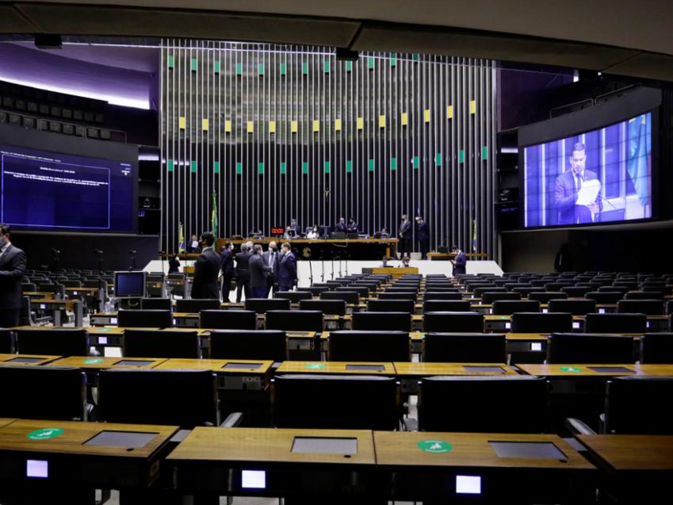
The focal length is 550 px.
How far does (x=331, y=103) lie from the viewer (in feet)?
76.1

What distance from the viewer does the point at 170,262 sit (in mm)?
14811

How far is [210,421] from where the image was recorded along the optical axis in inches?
94.6

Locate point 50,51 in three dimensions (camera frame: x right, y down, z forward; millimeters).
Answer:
(-10780, -7554, 20373)

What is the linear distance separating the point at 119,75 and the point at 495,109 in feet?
50.5

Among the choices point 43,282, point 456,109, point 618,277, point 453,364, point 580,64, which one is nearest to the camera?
point 453,364

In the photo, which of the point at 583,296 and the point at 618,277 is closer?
the point at 583,296

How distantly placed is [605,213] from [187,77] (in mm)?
16422

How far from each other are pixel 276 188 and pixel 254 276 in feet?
45.7

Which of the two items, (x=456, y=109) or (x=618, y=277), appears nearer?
(x=618, y=277)

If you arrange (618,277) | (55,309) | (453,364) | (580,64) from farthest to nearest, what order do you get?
(618,277) → (55,309) → (580,64) → (453,364)

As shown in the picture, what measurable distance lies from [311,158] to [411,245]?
614 cm

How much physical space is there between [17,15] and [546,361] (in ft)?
13.7

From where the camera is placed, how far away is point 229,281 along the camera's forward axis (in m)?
10.9

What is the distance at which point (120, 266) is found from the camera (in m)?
21.3

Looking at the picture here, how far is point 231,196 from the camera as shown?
74.2 feet

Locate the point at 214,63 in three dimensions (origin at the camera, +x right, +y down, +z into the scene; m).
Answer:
(-5.08, -7.88, 22.70)

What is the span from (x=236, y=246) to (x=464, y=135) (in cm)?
990

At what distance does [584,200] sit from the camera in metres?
16.6

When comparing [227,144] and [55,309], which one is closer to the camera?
[55,309]

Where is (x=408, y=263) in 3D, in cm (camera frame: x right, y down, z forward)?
(223, 34, 1709)

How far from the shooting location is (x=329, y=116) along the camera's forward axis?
23179 mm

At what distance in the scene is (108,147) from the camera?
19.4 metres
